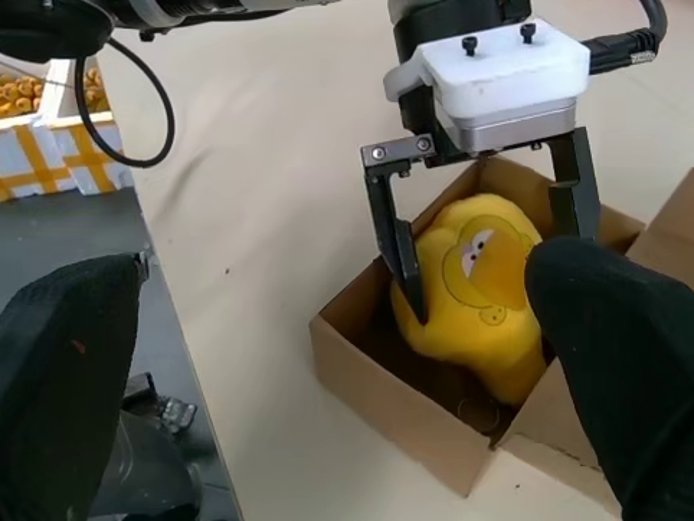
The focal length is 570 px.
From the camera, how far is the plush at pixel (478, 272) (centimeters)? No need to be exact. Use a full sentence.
The camera is separated from the plush at pixel (478, 272) by 26 cm.
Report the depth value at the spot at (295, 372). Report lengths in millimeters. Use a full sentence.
The range from the camera to the spot at (295, 372) is 298 mm.
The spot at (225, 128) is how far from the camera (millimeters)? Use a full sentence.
The camera is separated from the spot at (225, 128) by 431 mm.
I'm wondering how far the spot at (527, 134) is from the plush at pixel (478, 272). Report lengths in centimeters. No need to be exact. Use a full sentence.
Measured in 3D, the distance from the plush at pixel (478, 272) to the spot at (527, 134) is 7 cm.
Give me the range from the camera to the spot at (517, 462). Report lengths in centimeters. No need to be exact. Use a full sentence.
Measured from the camera, the spot at (517, 462) is 27 cm away.
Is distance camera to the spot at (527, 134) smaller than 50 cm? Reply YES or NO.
YES
